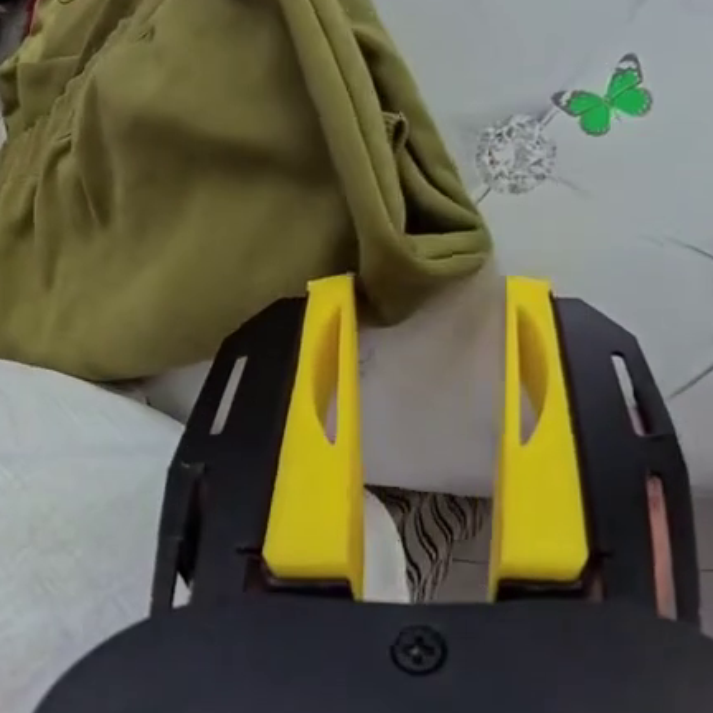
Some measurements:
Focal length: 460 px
The estimated distance from the tufted white bed @ (662, 175) to the surface at (263, 340) is 14.6 cm.
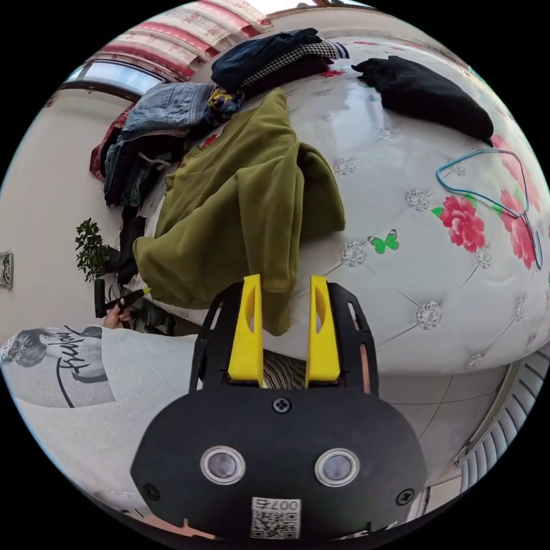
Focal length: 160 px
The estimated distance from the surface at (228, 321) to the surface at (392, 336) is 17.6 cm.
